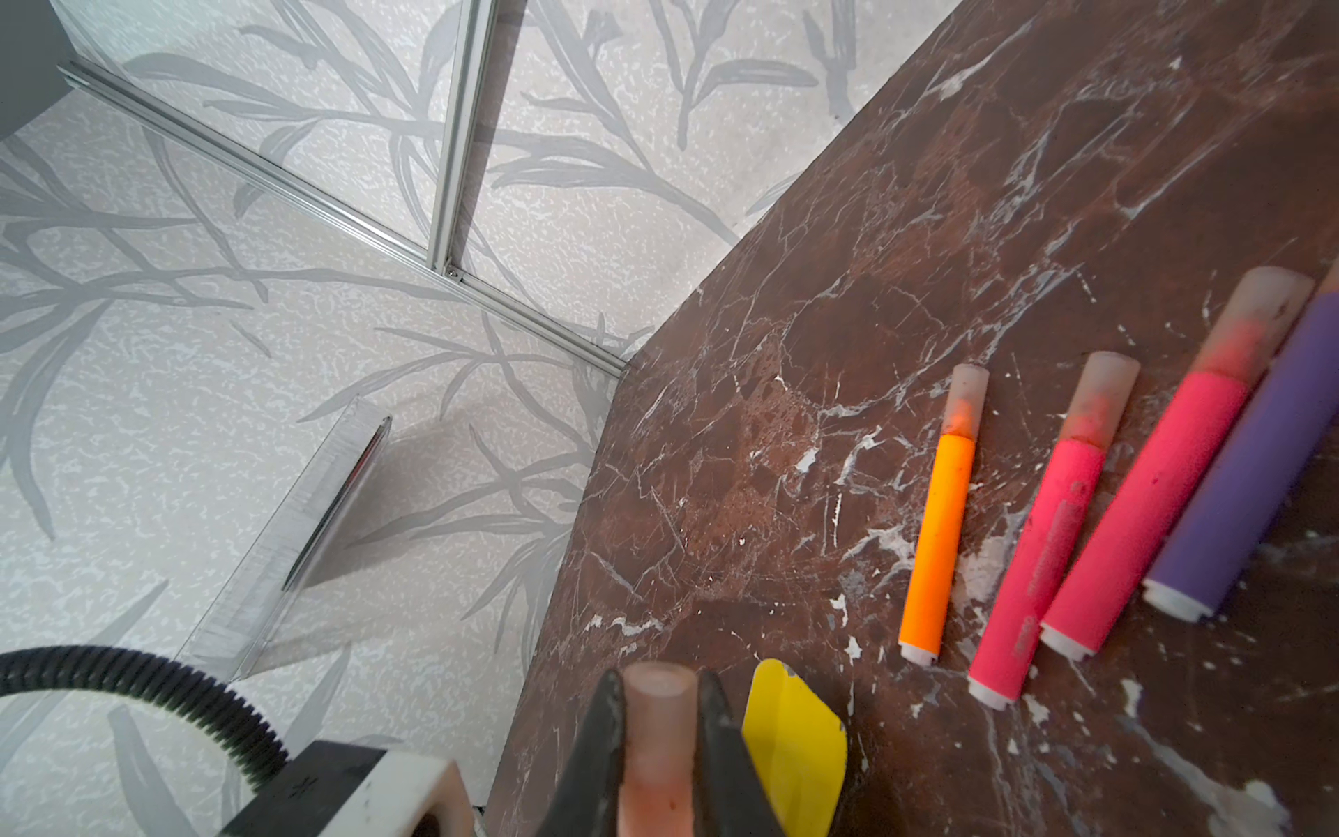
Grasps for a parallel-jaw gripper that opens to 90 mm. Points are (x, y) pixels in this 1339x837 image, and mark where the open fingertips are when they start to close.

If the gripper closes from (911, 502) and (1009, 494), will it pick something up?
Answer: Yes

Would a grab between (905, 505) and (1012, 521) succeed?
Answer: Yes

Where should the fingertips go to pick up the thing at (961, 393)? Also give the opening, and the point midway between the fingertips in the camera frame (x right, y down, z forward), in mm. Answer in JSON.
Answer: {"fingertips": [[920, 507], [992, 512]], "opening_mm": 35, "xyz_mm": [142, 38, 221]}

